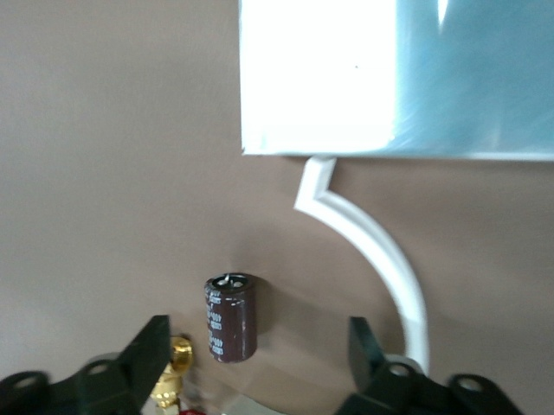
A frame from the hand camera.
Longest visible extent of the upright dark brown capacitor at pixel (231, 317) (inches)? 2.0 in
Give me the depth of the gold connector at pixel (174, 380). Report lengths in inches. 8.9 in
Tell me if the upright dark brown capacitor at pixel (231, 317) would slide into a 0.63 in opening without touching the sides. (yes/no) no
